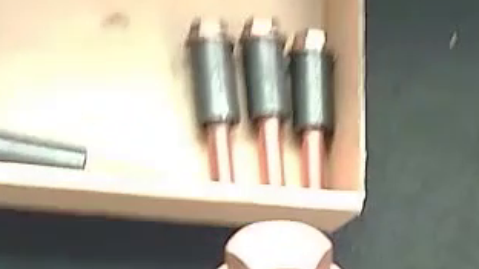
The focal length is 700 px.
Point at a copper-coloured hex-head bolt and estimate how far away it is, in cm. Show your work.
Position in the image: (264, 65)
Endpoints: (247, 102), (288, 99)
Span in pixels = √((288 − 247)² + (102 − 99)²) = 41 px
Actual span ≈ 1.7 cm
Distance = focal length × actual span ÷ span in pixels = 700 × 1.7 ÷ 41 = 29.0 cm
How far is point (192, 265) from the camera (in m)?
0.270
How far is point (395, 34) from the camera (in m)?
0.332
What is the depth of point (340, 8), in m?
0.299
